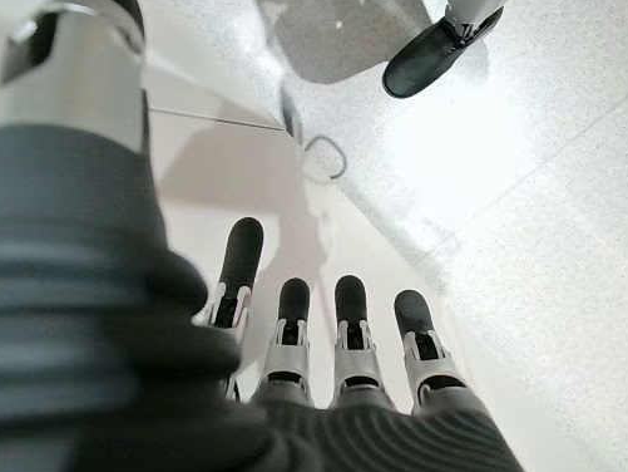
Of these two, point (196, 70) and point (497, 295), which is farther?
point (497, 295)

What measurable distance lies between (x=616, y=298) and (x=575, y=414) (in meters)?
0.201

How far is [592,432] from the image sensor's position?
0.676 m

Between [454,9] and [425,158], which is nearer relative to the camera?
[454,9]

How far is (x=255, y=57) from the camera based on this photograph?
1.937ft

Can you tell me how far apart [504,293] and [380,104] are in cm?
35.4

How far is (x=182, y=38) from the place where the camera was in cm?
39.5

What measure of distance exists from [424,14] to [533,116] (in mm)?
216

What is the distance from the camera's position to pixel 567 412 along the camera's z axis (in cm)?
67.3

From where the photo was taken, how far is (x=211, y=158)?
22.8 centimetres

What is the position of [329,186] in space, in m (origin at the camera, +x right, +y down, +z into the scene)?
(0.019, -0.063, 0.492)

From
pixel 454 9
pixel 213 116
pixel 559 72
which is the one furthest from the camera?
pixel 559 72

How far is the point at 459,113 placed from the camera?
23.08 inches

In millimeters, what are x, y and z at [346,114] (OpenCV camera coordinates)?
(50, -187, 598)

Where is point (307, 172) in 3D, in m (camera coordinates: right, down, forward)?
(-0.008, -0.073, 0.446)

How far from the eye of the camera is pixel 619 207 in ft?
1.963

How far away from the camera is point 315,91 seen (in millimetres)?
594

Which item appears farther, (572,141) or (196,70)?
(572,141)

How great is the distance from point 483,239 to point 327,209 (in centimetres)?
34.7

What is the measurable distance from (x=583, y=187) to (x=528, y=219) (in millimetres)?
86

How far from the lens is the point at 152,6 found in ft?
1.258

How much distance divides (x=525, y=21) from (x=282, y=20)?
0.343 m

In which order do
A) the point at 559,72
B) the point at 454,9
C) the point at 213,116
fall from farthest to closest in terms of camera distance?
the point at 559,72, the point at 454,9, the point at 213,116
